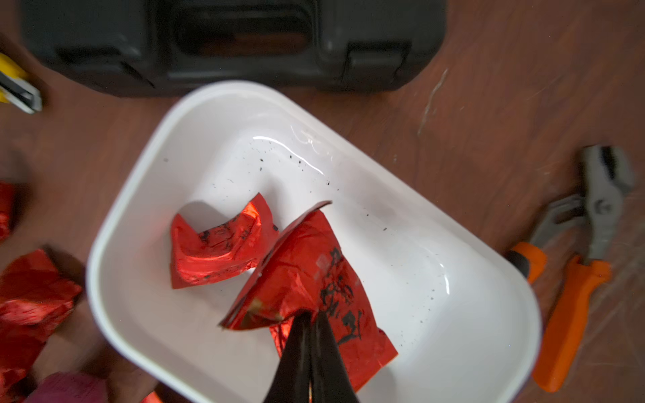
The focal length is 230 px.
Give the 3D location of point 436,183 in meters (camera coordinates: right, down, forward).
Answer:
(0.102, -0.012, 0.185)

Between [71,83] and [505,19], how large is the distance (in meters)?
0.335

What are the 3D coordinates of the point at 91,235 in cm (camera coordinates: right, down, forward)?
(-18.0, 2.9, 18.5)

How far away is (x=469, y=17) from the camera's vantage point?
0.566 feet

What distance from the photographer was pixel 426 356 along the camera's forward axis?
0.637 feet

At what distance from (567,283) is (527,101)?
5.83 inches

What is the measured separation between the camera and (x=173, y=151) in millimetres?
133

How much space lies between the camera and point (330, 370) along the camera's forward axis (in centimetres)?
6.5

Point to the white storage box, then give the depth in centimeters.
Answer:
(435,314), 19.6 centimeters

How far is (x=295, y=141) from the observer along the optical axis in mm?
173

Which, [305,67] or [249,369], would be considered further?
[249,369]

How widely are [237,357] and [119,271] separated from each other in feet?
0.358

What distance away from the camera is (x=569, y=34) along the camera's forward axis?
0.175 m

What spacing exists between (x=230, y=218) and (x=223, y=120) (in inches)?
2.85

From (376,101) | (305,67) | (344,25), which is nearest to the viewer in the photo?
(344,25)

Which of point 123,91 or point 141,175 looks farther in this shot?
point 123,91

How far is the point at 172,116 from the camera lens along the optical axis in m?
0.119

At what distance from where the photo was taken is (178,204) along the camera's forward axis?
0.168 meters
